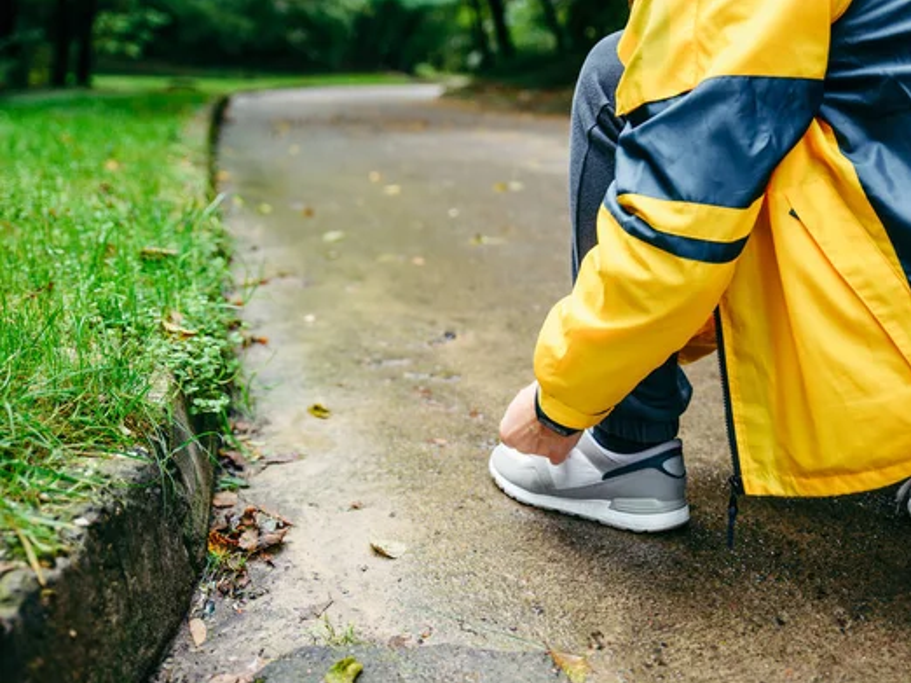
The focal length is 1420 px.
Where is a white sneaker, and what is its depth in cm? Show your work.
Location: (601, 484)
Endpoints: (491, 472), (684, 493)
Span in pixels = √((684 − 491)² + (493 − 472)²) = 194 px
Physical span ≈ 27.4 cm
Distance = focal length × physical span / span in pixels = 1420 × 27.4 / 194 = 200.6 cm
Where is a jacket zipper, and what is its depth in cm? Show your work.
Location: (730, 432)
Endpoints: (718, 306), (733, 547)
Span in pixels = √((733 − 718)² + (547 − 306)²) = 241 px
Physical span ≈ 29.7 cm
Distance = focal length × physical span / span in pixels = 1420 × 29.7 / 241 = 175.0 cm
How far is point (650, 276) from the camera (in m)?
1.642
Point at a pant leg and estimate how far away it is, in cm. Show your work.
Location: (585, 205)
Endpoints: (589, 55), (651, 442)
Span in pixels = √((651 − 589)² + (442 − 55)²) = 392 px
Physical span ≈ 52.4 cm
Distance = focal length × physical span / span in pixels = 1420 × 52.4 / 392 = 189.8 cm
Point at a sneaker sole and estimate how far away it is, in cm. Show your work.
Location: (595, 509)
Endpoints: (494, 482), (681, 526)
Span in pixels = √((681 − 494)² + (526 − 482)²) = 192 px
Physical span ≈ 26.9 cm
Distance = focal length × physical span / span in pixels = 1420 × 26.9 / 192 = 198.9 cm
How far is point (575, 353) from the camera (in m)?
1.716
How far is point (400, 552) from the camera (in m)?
1.925
